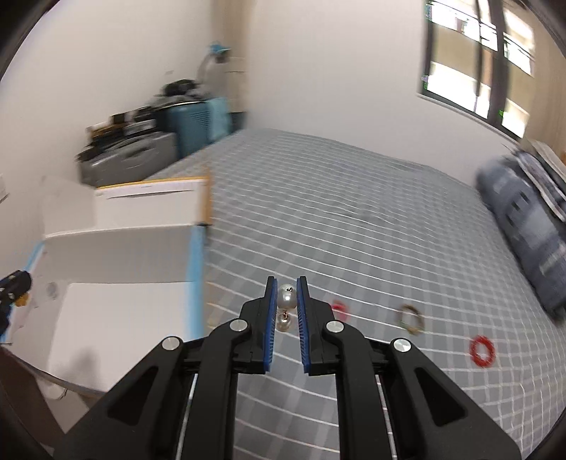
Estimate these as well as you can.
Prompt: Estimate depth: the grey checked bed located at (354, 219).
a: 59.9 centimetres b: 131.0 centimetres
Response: a

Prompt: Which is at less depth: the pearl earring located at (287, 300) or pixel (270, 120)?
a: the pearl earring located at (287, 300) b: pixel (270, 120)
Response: a

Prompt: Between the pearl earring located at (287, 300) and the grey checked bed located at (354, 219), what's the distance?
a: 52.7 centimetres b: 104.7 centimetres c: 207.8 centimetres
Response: a

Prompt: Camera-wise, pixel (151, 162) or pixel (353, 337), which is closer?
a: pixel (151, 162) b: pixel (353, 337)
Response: b

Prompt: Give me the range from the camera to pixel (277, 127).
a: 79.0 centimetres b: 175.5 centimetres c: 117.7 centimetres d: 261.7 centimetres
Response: c

